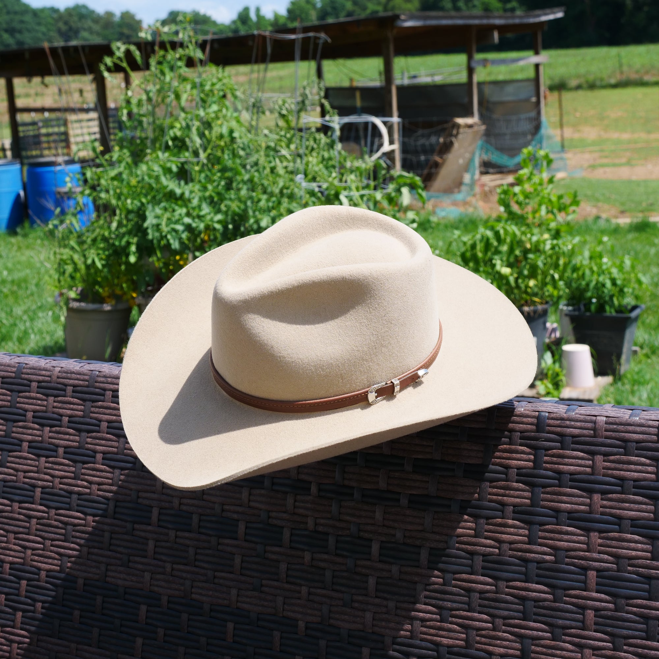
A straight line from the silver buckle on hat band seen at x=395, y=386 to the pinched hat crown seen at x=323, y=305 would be 8.7 cm long.
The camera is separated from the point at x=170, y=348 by 97.1 cm.
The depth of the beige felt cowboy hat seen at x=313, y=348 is 88.4 cm.
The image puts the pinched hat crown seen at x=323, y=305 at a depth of 88.2 cm.
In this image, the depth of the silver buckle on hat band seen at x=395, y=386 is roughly 88.6 cm.
